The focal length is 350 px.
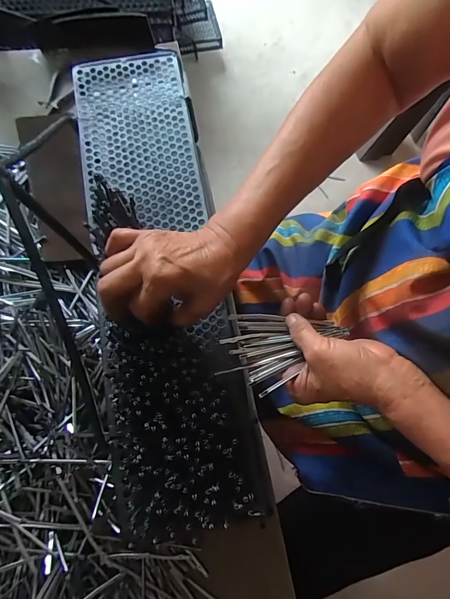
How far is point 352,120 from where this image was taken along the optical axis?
317mm

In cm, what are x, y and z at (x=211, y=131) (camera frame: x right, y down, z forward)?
(-3.6, -52.9, 119.2)

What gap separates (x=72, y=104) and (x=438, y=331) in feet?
2.101

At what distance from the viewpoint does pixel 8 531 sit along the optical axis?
13.91 inches

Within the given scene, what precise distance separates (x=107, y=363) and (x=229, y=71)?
131.8 centimetres

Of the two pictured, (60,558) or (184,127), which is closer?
(60,558)

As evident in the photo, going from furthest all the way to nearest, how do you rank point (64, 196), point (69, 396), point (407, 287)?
point (64, 196)
point (69, 396)
point (407, 287)

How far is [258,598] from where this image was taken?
36.6 centimetres

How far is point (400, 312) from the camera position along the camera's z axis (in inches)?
11.09

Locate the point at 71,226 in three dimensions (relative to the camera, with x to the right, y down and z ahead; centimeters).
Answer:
(-21.1, -9.7, 52.2)

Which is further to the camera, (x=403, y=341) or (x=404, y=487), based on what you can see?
(x=404, y=487)

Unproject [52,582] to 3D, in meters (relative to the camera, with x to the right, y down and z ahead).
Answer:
(-0.172, 0.285, 0.338)

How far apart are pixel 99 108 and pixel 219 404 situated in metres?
0.431

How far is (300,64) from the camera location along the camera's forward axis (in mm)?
1339

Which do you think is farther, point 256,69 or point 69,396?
point 256,69

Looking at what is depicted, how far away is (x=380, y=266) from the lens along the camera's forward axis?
1.083 ft

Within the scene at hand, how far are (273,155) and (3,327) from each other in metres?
0.373

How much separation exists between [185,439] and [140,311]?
12.4 centimetres

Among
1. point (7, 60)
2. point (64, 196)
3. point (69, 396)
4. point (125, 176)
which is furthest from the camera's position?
point (7, 60)

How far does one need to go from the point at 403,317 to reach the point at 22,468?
1.353 feet

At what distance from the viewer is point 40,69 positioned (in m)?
0.644

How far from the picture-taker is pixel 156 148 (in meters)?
0.490

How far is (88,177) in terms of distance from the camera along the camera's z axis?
47.6 centimetres
